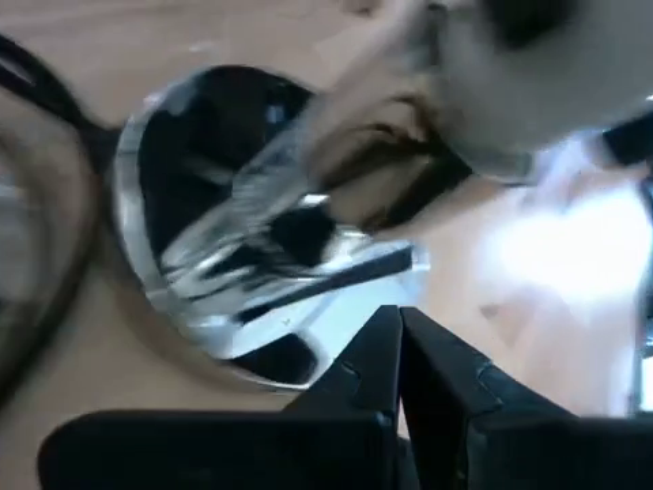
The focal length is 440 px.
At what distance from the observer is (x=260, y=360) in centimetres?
12.5

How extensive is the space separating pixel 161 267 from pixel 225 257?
16mm

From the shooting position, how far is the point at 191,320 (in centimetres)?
11.5

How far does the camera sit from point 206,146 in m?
0.128

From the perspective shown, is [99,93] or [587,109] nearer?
[587,109]

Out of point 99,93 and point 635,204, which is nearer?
point 99,93

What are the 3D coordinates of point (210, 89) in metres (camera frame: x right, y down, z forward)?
(-0.035, -0.047, 0.136)

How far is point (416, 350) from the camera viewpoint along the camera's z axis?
0.261ft

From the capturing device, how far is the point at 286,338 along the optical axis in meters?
0.131

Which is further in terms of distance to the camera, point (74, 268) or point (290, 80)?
point (290, 80)

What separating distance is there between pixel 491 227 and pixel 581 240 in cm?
11.7

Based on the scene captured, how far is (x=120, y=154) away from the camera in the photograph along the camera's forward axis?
11.7 centimetres

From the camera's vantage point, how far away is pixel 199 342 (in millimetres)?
115

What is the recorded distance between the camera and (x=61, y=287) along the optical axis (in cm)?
10.1

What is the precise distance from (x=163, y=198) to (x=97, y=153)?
2.0 centimetres

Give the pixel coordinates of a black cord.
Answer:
(87, 247)

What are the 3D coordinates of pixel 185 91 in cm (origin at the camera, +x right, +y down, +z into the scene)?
(-4.1, -4.5, 13.1)

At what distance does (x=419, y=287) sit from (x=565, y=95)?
116 mm
